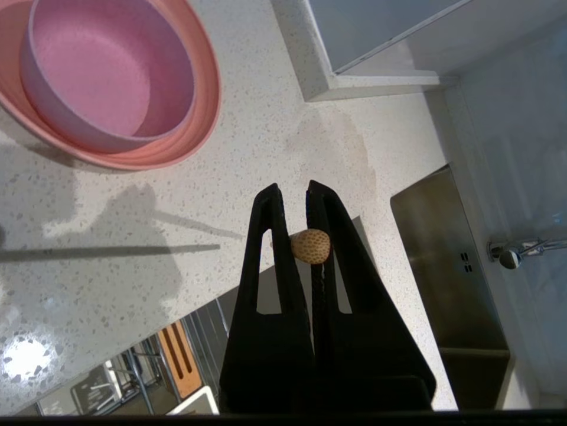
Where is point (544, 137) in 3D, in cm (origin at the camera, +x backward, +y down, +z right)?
(-88.8, -16.6, 57.5)

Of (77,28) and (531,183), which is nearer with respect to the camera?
(77,28)

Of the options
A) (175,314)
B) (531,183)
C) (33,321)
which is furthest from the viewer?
(531,183)

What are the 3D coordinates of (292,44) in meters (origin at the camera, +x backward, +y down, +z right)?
(-0.485, -0.210, 0.010)

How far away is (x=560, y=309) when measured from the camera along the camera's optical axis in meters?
0.968

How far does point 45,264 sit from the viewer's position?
234mm

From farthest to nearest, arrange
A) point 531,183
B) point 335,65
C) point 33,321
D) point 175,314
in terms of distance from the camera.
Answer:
point 531,183, point 335,65, point 175,314, point 33,321

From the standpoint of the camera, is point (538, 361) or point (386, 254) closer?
point (386, 254)

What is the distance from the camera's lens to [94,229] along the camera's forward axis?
261mm

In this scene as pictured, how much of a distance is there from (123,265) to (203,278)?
0.070 metres

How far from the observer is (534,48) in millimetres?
858

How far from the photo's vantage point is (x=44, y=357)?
222mm

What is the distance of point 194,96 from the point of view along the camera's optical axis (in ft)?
0.915

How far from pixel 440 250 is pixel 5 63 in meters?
0.961

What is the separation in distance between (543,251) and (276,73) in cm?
83.9

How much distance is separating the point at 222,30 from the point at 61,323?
0.328 m

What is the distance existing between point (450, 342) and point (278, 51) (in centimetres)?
89.0

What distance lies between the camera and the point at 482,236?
0.963 m

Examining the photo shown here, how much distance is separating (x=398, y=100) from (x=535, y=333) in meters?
0.730

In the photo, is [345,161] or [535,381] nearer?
[345,161]

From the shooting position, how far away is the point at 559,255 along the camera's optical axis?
3.086 ft

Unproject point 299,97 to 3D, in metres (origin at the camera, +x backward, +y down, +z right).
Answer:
(-0.488, -0.144, 0.019)

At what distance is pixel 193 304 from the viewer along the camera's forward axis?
306mm
